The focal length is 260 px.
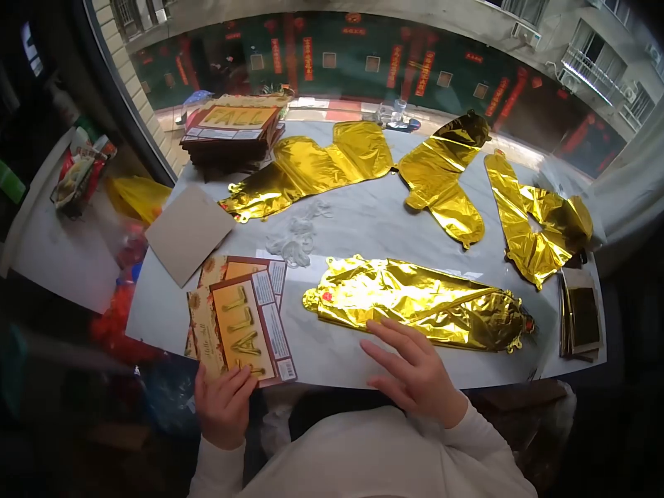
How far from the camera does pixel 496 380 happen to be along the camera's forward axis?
0.344 metres

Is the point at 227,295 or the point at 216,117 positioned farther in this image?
the point at 216,117

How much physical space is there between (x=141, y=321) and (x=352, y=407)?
450 millimetres

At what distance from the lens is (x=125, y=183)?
71.0cm

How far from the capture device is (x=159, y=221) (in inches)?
18.43

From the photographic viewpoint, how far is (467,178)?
1.763 feet

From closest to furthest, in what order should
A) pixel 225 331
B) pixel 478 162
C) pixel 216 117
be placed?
pixel 225 331 < pixel 216 117 < pixel 478 162

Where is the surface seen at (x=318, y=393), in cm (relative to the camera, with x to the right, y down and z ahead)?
(-3.0, 31.3, 49.2)

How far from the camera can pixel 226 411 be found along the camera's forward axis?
0.285m

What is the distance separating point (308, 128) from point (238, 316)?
473 millimetres

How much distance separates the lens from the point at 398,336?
28.5 cm

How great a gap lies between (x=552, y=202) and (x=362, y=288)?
0.548 meters

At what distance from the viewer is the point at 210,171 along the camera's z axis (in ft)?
1.699

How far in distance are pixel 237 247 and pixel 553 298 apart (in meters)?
0.690

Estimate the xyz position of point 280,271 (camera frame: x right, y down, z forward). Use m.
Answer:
(-0.088, 0.037, 0.432)

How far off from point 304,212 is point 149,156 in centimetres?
74.2

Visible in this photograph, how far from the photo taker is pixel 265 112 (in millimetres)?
466

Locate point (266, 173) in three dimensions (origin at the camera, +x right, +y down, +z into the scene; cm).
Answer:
(-14.1, -16.6, 52.8)

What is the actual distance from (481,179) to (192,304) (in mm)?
692

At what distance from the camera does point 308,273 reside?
433 millimetres

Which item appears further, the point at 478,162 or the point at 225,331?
the point at 478,162

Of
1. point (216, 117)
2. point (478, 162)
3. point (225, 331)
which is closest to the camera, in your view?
point (225, 331)

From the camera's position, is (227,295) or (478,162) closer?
(227,295)
